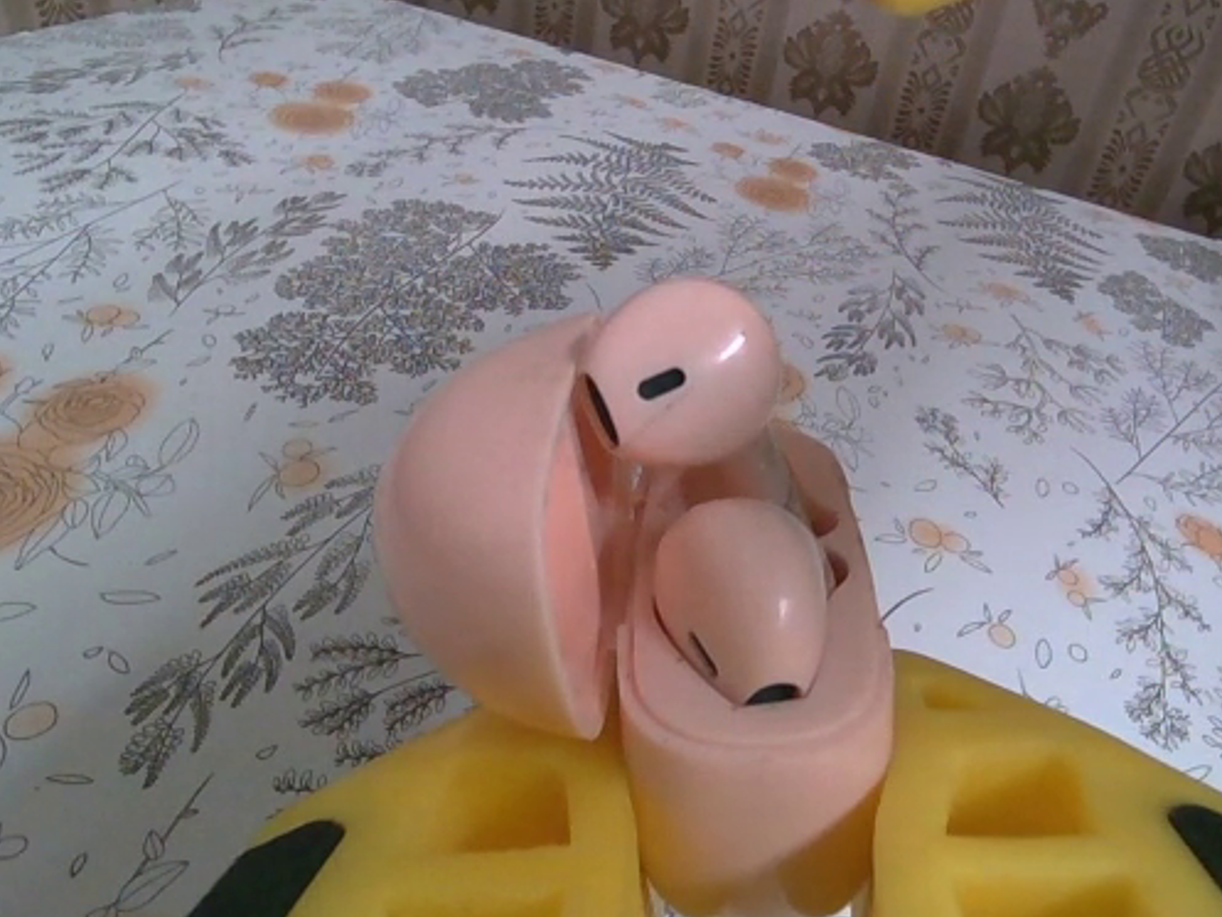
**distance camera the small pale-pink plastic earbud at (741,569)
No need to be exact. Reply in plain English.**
Somewhere near 7 cm.

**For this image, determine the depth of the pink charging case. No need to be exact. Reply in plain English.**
About 6 cm.

